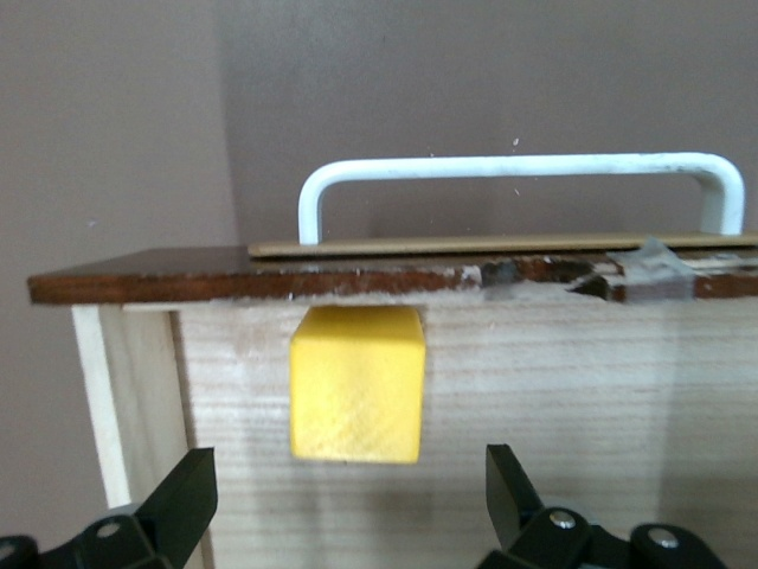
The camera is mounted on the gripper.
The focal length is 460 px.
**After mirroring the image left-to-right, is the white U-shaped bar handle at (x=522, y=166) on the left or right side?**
Left.

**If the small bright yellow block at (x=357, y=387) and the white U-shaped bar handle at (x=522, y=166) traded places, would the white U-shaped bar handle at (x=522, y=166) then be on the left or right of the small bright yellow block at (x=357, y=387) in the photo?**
Left.

